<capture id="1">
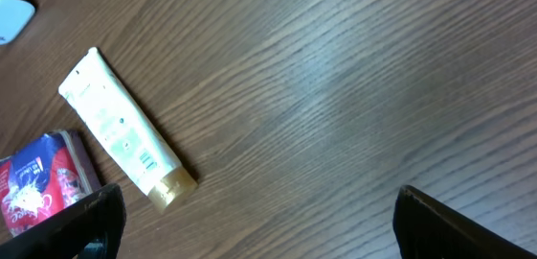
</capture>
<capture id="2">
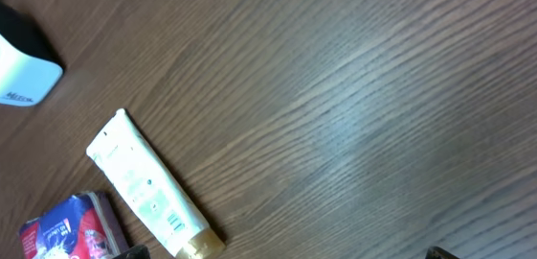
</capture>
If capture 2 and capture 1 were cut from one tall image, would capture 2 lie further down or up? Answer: Up
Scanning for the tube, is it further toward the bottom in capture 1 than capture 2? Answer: No
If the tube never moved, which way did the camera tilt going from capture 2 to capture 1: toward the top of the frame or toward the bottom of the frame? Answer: Toward the bottom of the frame
